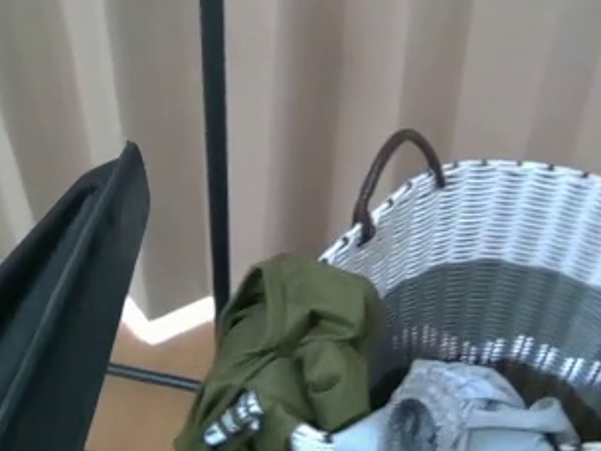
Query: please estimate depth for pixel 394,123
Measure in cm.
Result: 85.3 centimeters
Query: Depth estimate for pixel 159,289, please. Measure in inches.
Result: 42.6 inches
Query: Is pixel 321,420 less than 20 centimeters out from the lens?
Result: no
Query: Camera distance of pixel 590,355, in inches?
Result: 31.3 inches
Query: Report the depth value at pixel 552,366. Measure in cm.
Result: 83.3 centimeters
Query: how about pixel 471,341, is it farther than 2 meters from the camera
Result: no
